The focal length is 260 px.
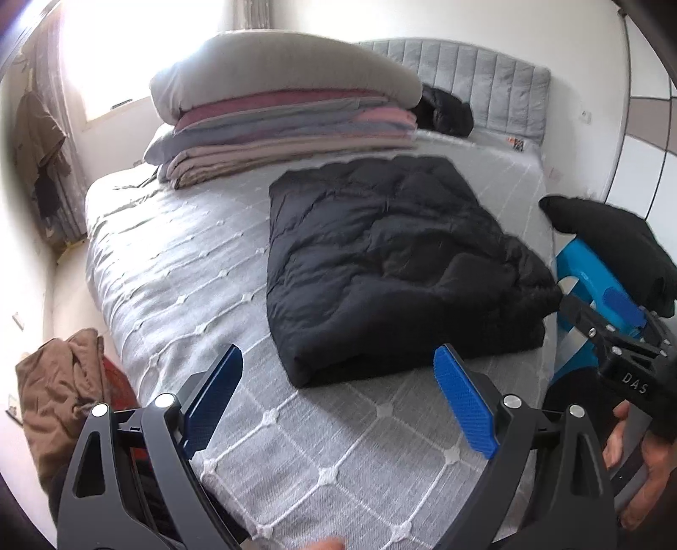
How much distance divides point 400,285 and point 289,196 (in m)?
0.212

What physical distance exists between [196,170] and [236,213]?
0.301 metres

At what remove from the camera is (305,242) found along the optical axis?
0.255 m

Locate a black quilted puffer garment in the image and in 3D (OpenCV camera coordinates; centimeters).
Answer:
(394, 271), at (4.8, -0.3, 21.2)

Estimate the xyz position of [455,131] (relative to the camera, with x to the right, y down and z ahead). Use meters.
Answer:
(0.593, -0.715, 1.054)

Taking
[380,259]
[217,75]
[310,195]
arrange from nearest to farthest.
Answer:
[380,259] → [310,195] → [217,75]

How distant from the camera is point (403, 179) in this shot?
1.002ft

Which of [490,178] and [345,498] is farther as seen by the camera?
[490,178]

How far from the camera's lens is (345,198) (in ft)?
0.926

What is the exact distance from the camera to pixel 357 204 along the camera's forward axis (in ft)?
0.869

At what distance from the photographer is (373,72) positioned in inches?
25.02

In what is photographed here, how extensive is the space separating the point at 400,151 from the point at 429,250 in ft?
2.489

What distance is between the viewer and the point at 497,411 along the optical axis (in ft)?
0.204

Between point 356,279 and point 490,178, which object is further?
point 490,178

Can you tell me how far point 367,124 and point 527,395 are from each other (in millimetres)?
848

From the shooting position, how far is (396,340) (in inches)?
7.72

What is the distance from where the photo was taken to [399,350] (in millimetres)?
203

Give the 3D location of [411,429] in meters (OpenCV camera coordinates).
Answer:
(0.062, 0.129, 0.184)
